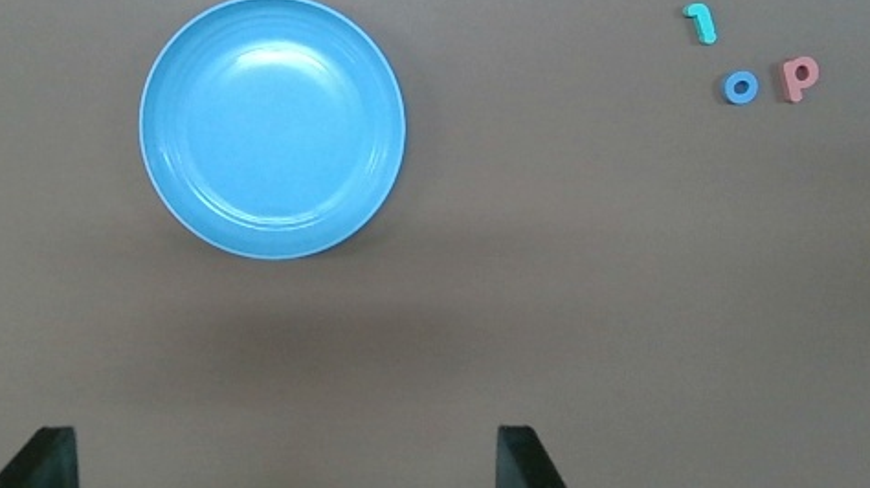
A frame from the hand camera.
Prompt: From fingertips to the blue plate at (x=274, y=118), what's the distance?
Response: 396 millimeters from the fingertips.

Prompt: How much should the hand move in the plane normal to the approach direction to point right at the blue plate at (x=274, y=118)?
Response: It's 36 millimeters to the left and 70 millimeters up in the gripper's frame.

